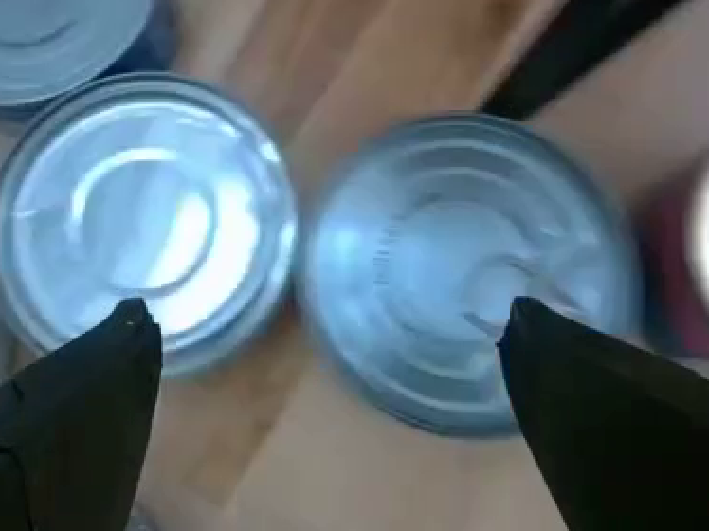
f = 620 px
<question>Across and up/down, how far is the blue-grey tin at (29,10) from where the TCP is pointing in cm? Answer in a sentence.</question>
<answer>Move 8.5 centimetres left and 5.3 centimetres up to align with the blue-grey tin at (29,10).</answer>
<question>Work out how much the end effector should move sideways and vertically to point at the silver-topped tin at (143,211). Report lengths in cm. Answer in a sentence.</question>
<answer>Shift 4.6 centimetres left and 0.1 centimetres up.</answer>
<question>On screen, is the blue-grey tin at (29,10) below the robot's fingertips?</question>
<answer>No.</answer>
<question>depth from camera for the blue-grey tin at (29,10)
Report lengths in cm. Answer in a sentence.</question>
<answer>That's 18.7 centimetres.</answer>
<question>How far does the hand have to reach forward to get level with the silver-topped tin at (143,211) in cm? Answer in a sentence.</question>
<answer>The silver-topped tin at (143,211) is 6.5 centimetres ahead.</answer>
